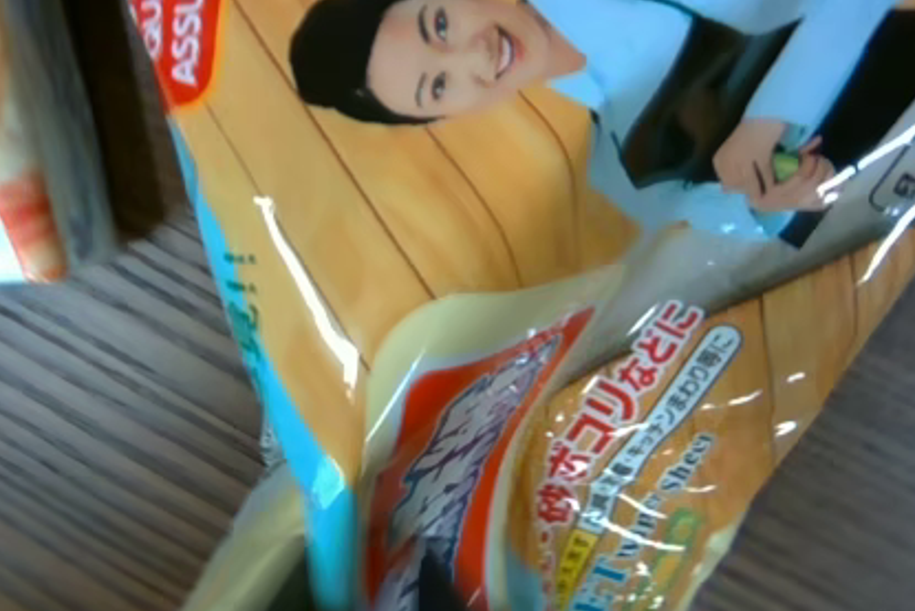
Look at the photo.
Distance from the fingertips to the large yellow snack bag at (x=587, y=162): 2.3in.
